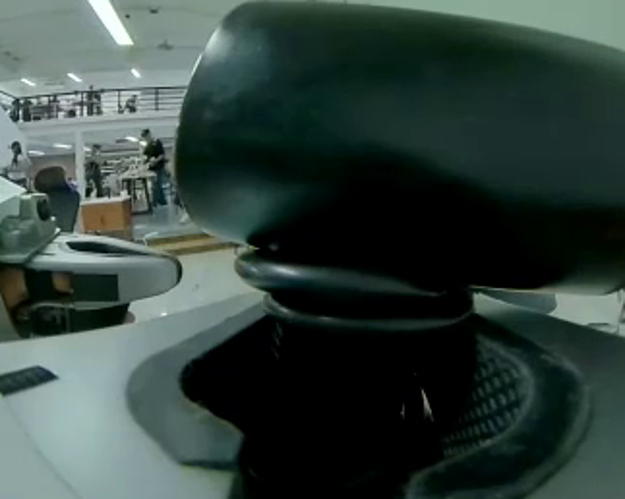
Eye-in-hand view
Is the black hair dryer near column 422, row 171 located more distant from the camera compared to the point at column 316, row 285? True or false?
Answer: False
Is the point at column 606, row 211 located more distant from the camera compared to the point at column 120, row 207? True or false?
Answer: False
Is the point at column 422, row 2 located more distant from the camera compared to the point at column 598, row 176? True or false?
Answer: True
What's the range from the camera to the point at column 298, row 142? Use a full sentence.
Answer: The estimated depth of the point at column 298, row 142 from the camera is 65 mm.
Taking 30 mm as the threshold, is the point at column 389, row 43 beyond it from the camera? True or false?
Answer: True
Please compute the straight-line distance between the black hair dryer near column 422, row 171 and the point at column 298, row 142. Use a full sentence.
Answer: The segment joining the black hair dryer near column 422, row 171 and the point at column 298, row 142 has a length of 30 mm.
